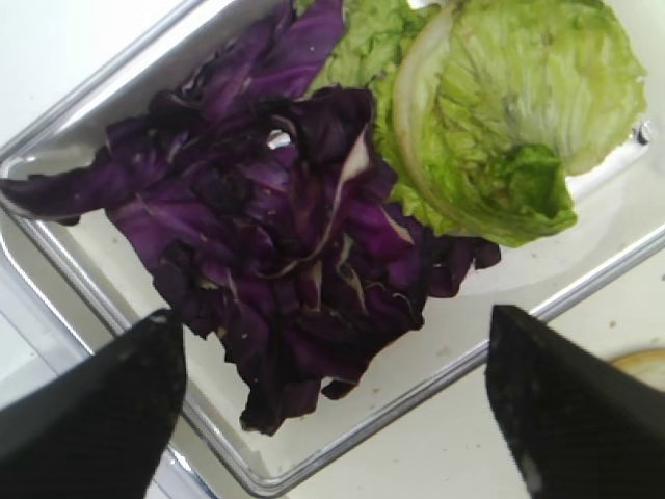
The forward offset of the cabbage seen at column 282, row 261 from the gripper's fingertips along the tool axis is 6.0 centimeters.
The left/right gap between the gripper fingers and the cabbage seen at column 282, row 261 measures 1.9 centimeters to the left.
